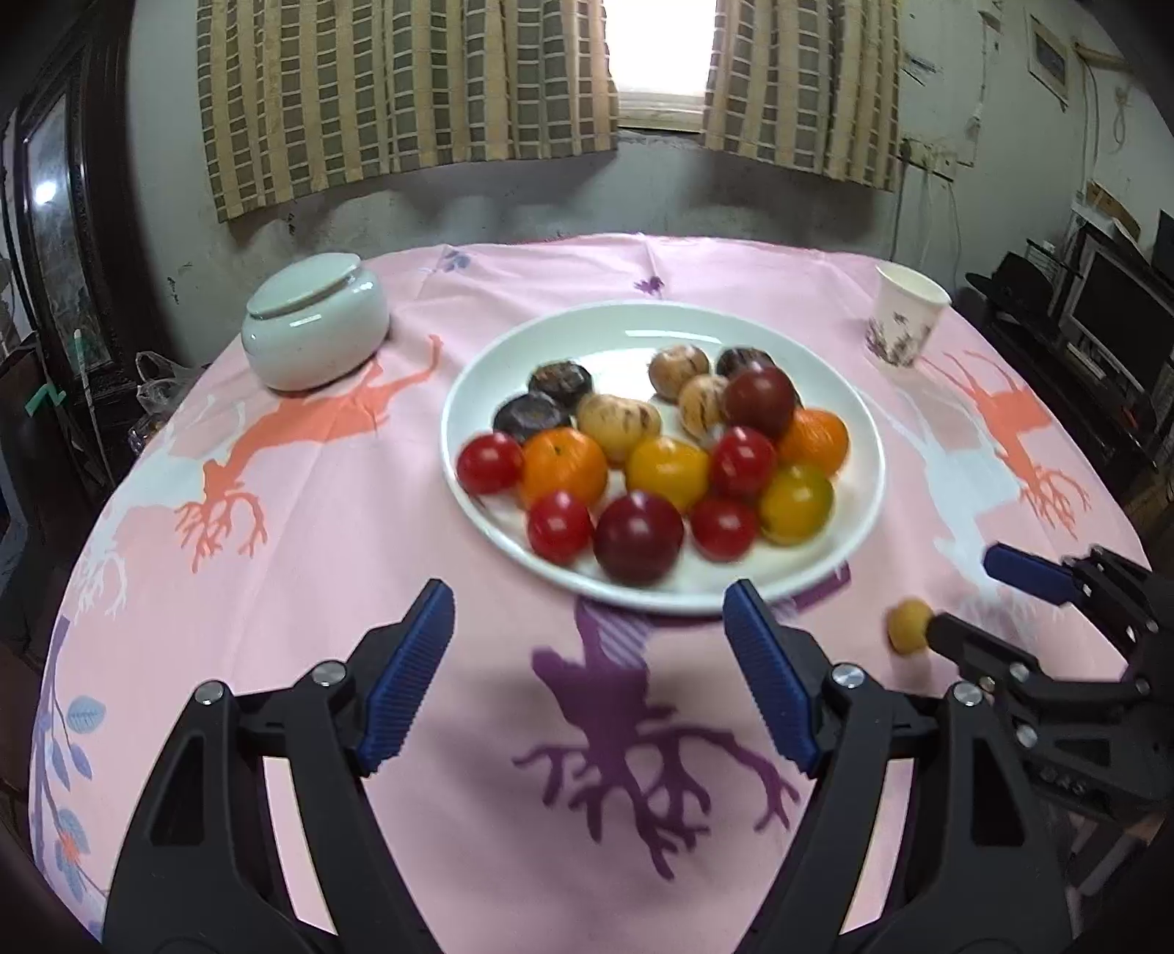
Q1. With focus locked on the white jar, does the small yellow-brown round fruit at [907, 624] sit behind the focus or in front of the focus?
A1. In front of the focus.

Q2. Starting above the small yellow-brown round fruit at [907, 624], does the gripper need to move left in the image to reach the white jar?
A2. Yes.

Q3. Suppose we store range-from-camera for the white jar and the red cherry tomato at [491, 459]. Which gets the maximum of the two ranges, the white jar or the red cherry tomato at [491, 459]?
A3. The white jar.

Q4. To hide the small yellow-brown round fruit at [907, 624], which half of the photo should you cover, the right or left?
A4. Right.

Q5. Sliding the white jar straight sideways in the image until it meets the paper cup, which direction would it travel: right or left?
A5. Right.

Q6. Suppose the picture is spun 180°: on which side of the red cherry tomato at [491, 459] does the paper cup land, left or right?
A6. Left.

